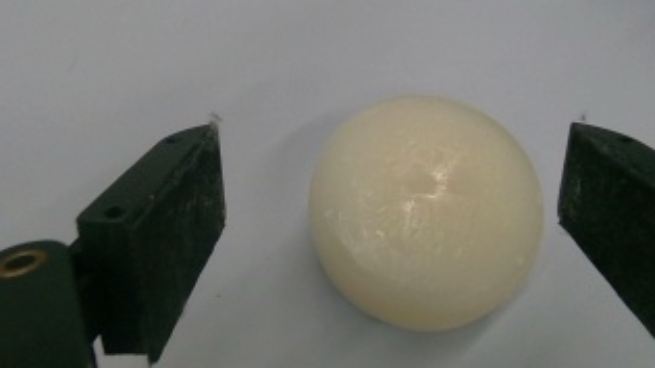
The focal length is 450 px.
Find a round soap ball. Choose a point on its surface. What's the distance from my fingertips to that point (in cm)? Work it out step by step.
Where the fingertips would meet: pixel (383, 154), depth ≈ 11.4 cm
Round soap ball: pixel (427, 194), depth ≈ 12.1 cm
Forward = object depth - fingertip depth = 12.1 - 11.4 = 0.7 cm
Right of the fingertips ≈ 1.2 cm
Down from the fingertips ≈ 1.1 cm
Straight-line distance = sqrt(forward^2 + right^2 + down^2) = sqrt(0.7^2 + 1.2^2 + 1.1^2) = 1.8 cm
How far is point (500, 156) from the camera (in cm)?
12.7
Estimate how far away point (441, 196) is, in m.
0.121
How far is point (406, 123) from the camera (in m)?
0.131
